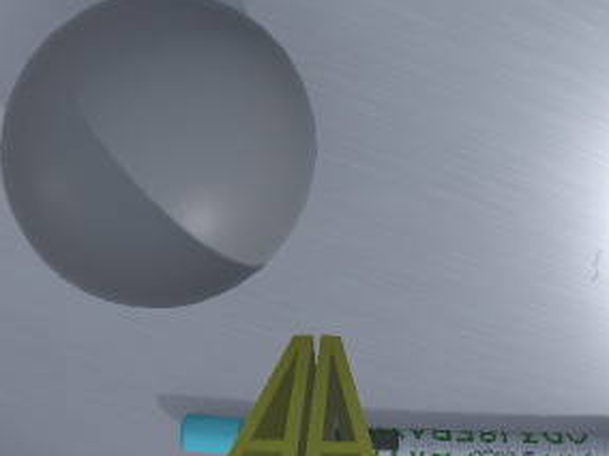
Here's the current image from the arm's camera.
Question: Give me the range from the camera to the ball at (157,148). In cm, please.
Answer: 7.2 cm

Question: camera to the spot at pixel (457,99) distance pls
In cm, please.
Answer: 10.6 cm

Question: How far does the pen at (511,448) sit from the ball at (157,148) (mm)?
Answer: 105 mm

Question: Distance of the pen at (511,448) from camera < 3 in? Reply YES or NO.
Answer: NO

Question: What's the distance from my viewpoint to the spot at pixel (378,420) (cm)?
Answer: 14.7 cm

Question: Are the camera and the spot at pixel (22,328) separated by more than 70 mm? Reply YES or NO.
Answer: YES

